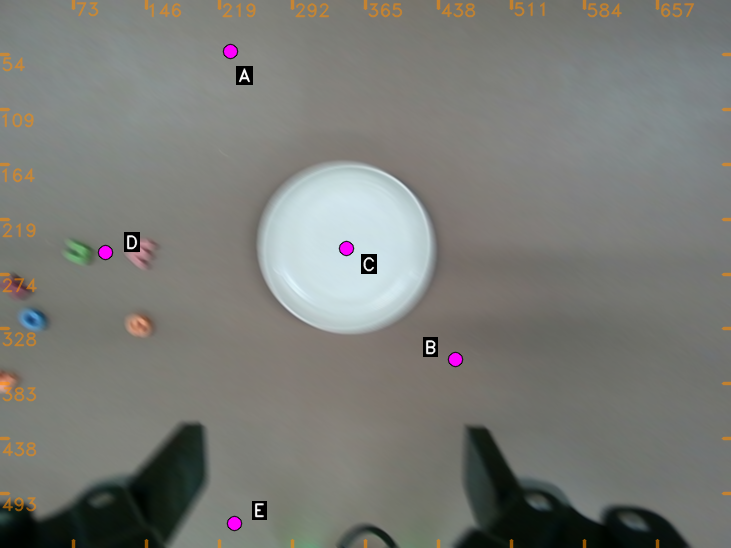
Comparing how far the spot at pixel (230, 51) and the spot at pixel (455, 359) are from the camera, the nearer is the spot at pixel (230, 51).
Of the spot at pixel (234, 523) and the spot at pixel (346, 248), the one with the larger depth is the spot at pixel (234, 523).
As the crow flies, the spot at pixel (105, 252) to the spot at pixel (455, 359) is 45.3 cm.
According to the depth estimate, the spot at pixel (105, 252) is 52.8 cm from the camera.
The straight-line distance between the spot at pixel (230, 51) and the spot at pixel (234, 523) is 62.6 cm.
